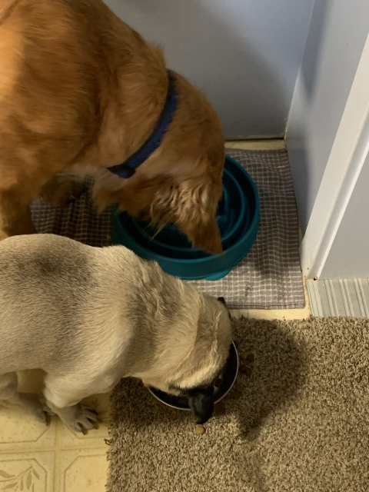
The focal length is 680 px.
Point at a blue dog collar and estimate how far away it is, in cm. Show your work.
Location: (154, 136)
Endpoints: (124, 177), (174, 78)
Span in pixels = √((174 − 124)² + (177 − 78)²) = 111 px
Physical span ≈ 18.0 cm
Depth = focal length × physical span / span in pixels = 680 × 18.0 / 111 = 110.3 cm
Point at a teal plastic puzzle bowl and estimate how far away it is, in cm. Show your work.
Location: (179, 245)
Endpoints: (139, 254), (259, 210)
Span in pixels = √((259 − 139)² + (254 − 210)²) = 128 px
Physical span ≈ 25.4 cm
Depth = focal length × physical span / span in pixels = 680 × 25.4 / 128 = 134.9 cm
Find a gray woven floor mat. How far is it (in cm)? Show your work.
Location: (256, 268)
Endpoints: (32, 215), (297, 245)
Span in pixels = √((297 − 32)² + (245 − 215)²) = 267 px
Physical span ≈ 55.6 cm
Depth = focal length × physical span / span in pixels = 680 × 55.6 / 267 = 141.6 cm
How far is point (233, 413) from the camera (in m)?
1.251
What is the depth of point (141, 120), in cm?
107.6
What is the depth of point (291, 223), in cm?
144.8
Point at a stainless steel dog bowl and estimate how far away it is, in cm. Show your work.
Location: (217, 388)
Endpoints: (164, 403), (237, 369)
Span in pixels = √((237 − 164)² + (403 − 369)²) = 81 px
Physical span ≈ 14.6 cm
Depth = focal length × physical span / span in pixels = 680 × 14.6 / 81 = 122.6 cm
